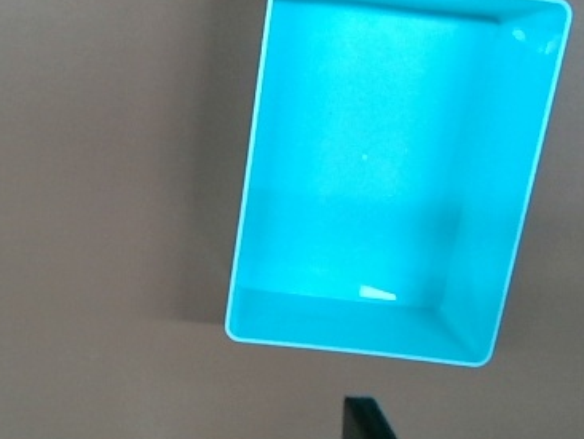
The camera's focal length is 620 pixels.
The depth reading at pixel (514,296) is 685 mm.
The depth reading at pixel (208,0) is 565 mm.
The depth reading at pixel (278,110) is 600 mm.
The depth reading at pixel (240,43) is 580 mm.
